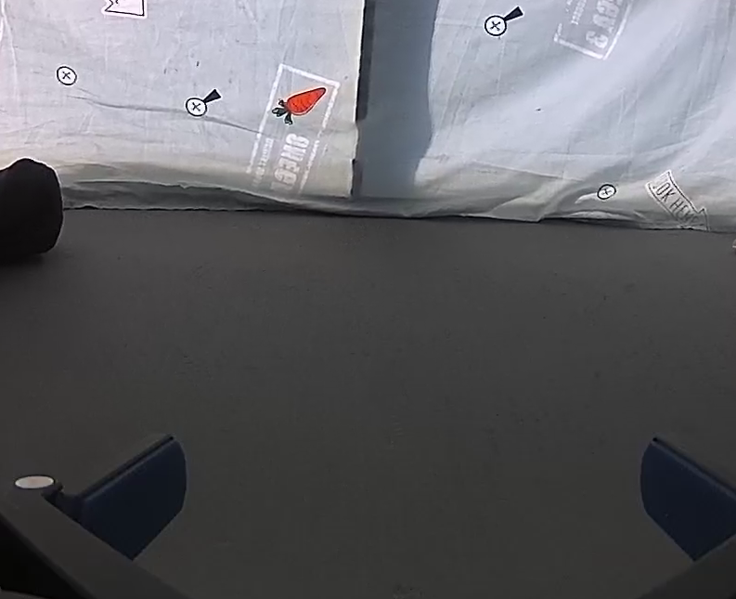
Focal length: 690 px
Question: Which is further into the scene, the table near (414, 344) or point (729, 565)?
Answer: The table near (414, 344).

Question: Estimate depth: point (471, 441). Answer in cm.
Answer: ~55 cm.

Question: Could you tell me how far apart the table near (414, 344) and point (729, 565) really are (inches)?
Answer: ~24 in.

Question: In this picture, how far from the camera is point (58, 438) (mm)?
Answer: ~517 mm.

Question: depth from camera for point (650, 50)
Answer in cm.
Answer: ~84 cm.

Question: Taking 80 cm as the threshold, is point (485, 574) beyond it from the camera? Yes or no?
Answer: No.

